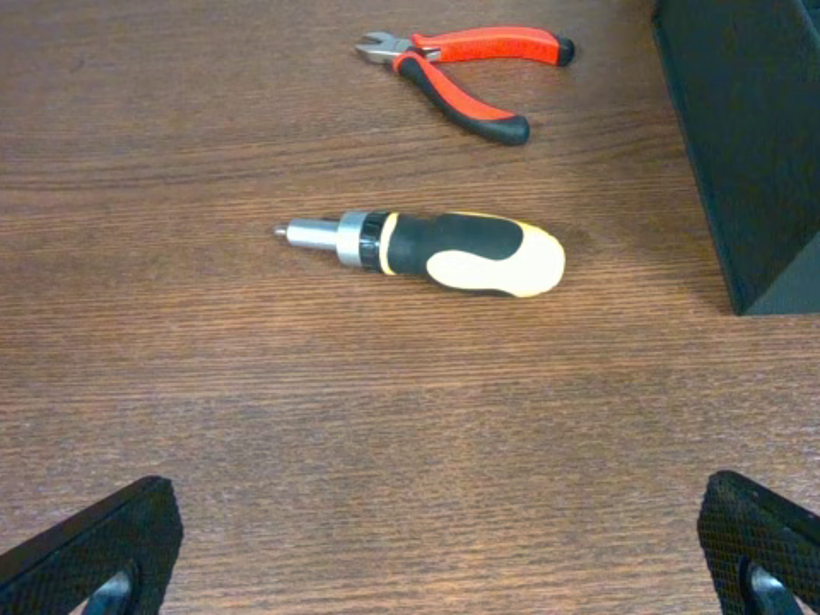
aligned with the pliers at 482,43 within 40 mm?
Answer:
No
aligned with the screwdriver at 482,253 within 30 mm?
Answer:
Yes
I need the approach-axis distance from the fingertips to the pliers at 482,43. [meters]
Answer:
Approx. 0.240 m
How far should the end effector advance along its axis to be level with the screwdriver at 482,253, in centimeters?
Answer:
Approx. 11.4 cm
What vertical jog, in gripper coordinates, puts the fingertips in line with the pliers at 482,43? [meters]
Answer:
Up: 0.070 m
